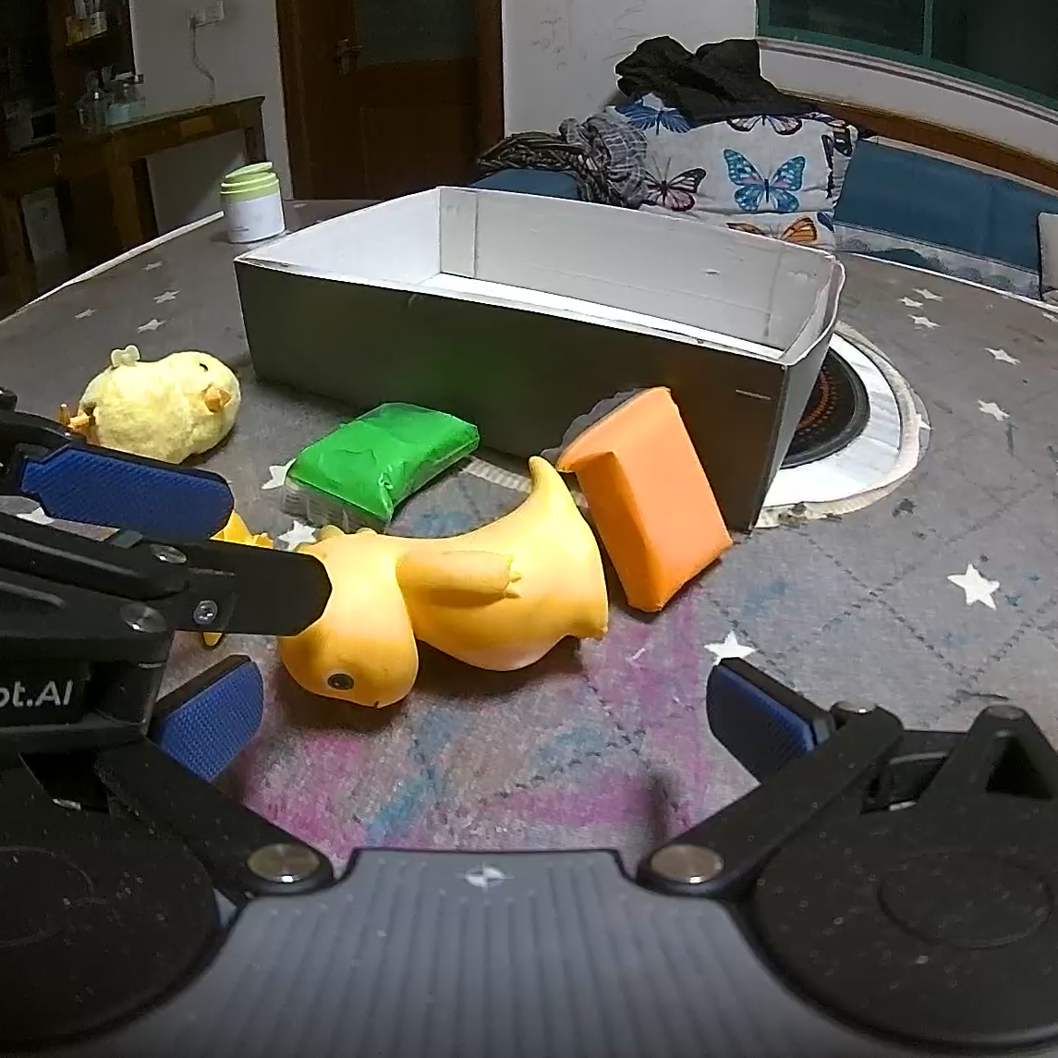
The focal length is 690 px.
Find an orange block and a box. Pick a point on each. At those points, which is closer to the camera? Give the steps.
Orange block: at (656, 494), depth ≈ 21.2 cm
Box: at (511, 373), depth ≈ 27.1 cm
Comparison: 21.2 < 27.1
Closer: orange block
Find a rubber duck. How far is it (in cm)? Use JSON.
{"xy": [467, 596], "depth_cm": 17.4}
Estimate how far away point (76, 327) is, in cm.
47.9
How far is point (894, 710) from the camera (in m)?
0.18
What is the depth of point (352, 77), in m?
2.25
